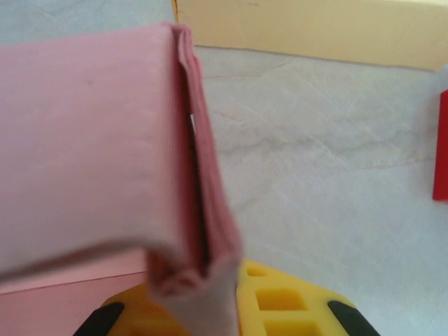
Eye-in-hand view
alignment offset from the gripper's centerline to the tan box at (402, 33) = 3.4 inches to the right, 2.9 inches up
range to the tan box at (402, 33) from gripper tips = 5.4 inches
